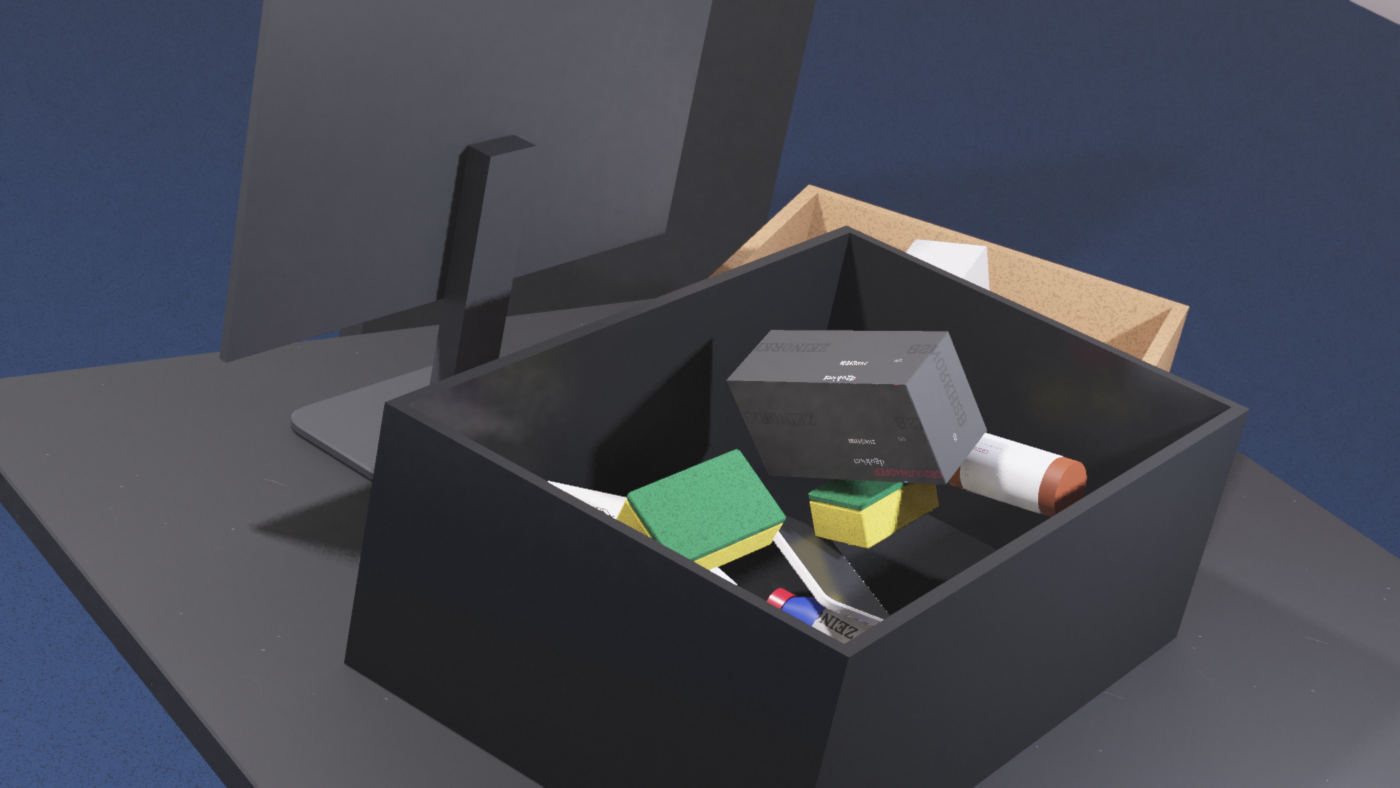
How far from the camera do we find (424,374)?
2.352 metres

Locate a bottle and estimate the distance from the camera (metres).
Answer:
(1021,476), 2.037 metres

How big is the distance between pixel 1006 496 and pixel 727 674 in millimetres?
417

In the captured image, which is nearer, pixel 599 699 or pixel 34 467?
pixel 599 699

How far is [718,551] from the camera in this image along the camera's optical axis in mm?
1873

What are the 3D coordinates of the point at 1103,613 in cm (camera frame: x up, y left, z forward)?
(-17.0, -31.3, 202.6)

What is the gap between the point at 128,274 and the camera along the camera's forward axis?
168.81 inches

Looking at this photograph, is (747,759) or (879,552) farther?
(879,552)

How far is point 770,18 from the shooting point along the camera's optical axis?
3583mm

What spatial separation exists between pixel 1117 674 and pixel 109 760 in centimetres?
145.8

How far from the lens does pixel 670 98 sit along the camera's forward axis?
91.62 inches

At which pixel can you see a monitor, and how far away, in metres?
[445, 169], 2.125 metres

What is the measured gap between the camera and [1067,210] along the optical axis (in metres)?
5.391

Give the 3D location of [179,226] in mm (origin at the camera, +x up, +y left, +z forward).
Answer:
(288, 894, 4491)

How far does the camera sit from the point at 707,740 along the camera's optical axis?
68.50 inches

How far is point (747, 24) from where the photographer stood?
356.4cm

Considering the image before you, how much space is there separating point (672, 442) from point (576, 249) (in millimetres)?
232

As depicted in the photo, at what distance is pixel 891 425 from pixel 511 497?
14.24 inches

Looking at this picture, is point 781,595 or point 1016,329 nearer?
point 781,595
